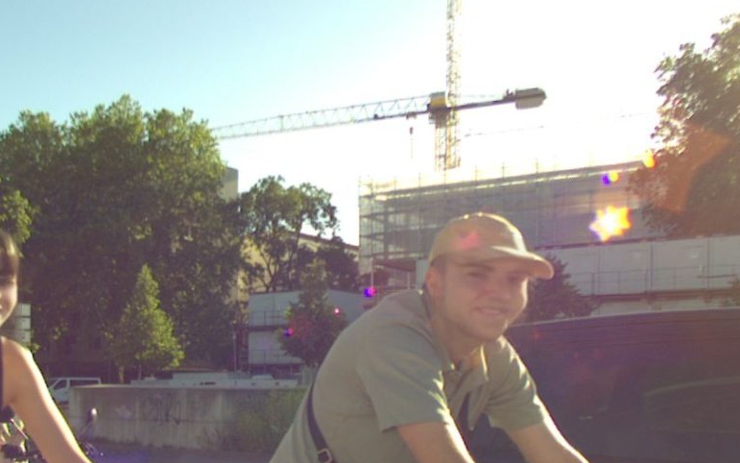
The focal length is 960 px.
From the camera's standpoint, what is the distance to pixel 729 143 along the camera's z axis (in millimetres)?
57288

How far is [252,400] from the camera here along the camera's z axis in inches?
76.8

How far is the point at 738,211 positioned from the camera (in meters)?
56.2

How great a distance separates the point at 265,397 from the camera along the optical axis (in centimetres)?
187
